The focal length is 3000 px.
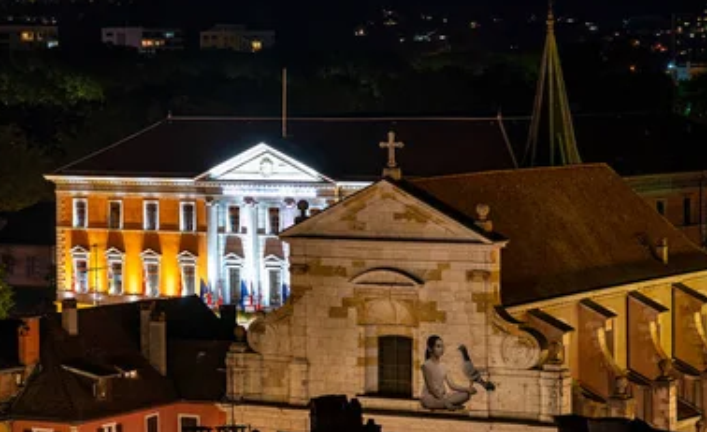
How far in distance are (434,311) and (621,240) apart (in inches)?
464

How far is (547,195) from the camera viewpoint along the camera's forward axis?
75.5 meters

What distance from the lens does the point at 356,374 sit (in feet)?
223

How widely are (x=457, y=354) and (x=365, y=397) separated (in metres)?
2.28

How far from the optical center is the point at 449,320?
6679cm

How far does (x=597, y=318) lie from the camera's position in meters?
71.3

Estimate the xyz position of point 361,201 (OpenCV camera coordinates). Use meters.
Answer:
(0.19, -0.34, 67.65)

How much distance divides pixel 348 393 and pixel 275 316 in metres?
2.76

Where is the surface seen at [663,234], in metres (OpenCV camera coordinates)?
(8.25, 0.50, 80.14)

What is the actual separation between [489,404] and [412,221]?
4435 mm

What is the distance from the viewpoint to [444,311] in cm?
6684

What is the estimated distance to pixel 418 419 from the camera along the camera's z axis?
66779mm

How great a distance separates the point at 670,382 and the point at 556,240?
450 centimetres

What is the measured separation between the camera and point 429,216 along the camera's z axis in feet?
219

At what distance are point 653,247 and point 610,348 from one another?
6.52 meters

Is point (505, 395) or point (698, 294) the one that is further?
point (698, 294)

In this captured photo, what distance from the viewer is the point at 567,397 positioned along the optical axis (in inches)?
2600

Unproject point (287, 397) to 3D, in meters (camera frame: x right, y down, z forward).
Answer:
(-1.52, 4.15, 68.57)

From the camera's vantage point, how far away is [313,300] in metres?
68.4
